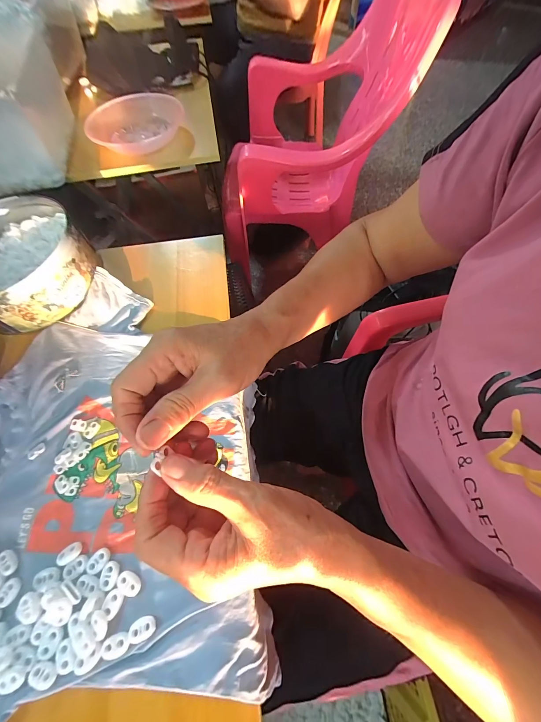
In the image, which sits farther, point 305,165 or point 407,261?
point 305,165

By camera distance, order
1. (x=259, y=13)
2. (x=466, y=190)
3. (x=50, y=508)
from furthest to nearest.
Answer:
(x=259, y=13)
(x=50, y=508)
(x=466, y=190)

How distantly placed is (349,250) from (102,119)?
2.121 feet

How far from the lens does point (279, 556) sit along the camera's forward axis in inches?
6.48

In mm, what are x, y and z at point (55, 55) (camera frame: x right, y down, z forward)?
(-555, -788, 754)

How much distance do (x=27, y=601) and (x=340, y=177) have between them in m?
0.956

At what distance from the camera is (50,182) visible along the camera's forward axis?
549 mm

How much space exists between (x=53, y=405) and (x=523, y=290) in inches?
18.10

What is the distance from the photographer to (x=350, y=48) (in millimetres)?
767

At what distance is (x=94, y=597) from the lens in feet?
0.850

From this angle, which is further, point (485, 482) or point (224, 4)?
point (224, 4)

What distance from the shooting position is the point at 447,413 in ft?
0.794

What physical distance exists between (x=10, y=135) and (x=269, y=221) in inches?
21.67

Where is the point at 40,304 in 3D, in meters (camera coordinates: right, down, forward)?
(-0.295, -0.073, 0.375)

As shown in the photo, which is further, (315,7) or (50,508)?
(315,7)

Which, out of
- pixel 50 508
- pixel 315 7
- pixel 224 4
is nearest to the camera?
pixel 50 508

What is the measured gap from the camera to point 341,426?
470mm

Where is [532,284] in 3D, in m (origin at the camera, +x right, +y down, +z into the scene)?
(0.156, -0.045, 0.174)

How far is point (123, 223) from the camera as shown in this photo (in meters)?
0.835

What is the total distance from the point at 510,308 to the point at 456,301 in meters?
0.039

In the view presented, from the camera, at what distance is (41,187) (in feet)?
1.793

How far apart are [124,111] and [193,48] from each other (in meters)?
0.323

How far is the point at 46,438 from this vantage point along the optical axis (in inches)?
13.05
